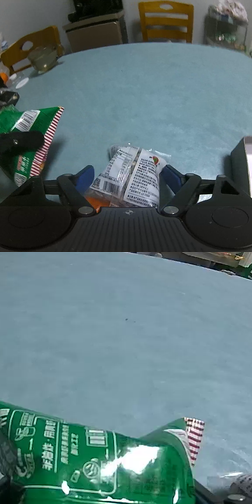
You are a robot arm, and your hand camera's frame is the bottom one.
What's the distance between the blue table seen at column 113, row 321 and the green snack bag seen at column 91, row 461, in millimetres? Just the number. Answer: 268
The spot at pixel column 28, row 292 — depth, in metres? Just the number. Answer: 0.351
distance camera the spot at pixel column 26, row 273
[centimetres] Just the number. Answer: 38.3
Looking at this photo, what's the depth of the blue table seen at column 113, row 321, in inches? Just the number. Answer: 14.1
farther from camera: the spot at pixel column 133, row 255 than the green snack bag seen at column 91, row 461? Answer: yes
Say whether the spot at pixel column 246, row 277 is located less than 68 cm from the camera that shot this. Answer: no
